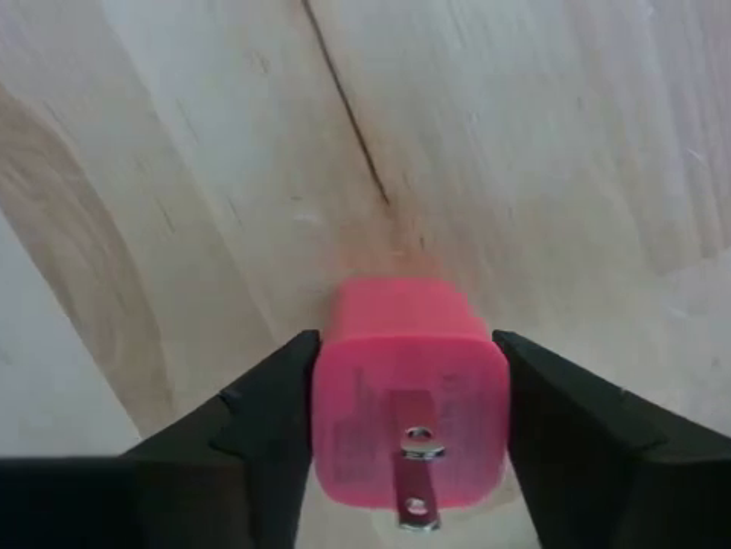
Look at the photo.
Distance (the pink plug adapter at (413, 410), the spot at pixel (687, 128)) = 0.087 m
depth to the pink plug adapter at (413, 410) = 0.077 m
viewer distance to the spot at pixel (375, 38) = 0.105 m
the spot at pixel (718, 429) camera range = 0.123 m
